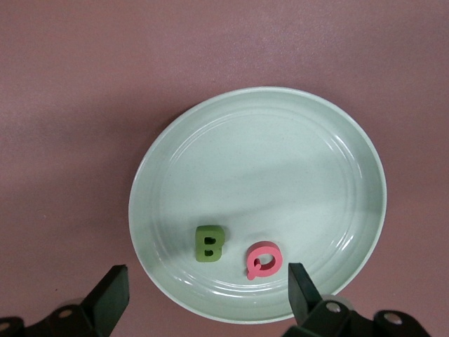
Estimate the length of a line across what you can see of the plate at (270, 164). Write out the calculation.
Physical size ≈ 19.4 cm
Edge pixels: (142, 264), (372, 144)
Size in pixels = √((372 − 142)² + (264 − 144)²) = 259 px
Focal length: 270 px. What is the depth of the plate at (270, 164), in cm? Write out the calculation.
Distance from the camera = focal length × physical size / size in pixels = 270 × 19.4 / 259 = 20.2 cm
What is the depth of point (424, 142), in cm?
22.5
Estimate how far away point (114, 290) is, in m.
0.130
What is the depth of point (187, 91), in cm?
20.2
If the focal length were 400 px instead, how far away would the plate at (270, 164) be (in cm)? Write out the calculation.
Distance from the camera = focal length × physical size / size in pixels = 400 × 19.4 / 259 = 30.0 cm
